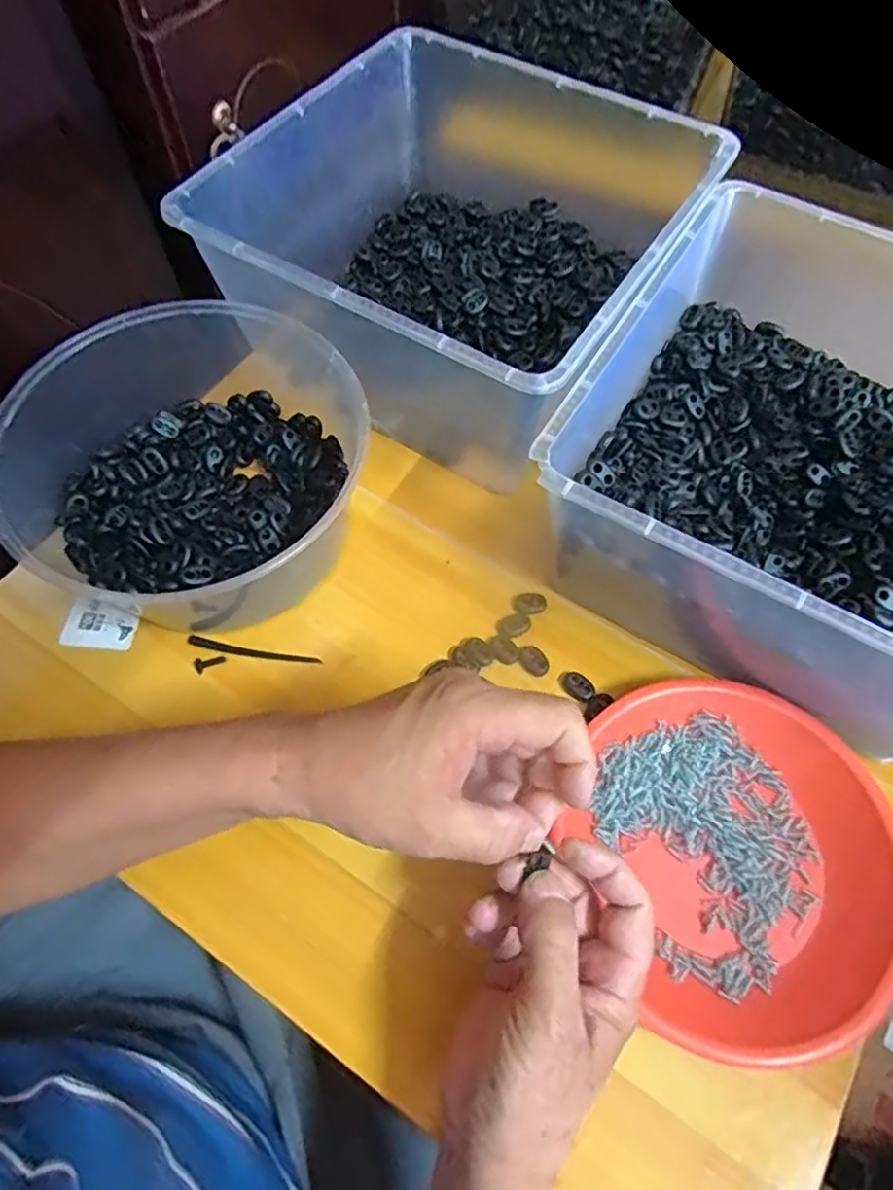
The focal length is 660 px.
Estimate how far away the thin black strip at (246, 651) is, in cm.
44.2
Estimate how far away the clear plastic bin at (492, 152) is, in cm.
51.1
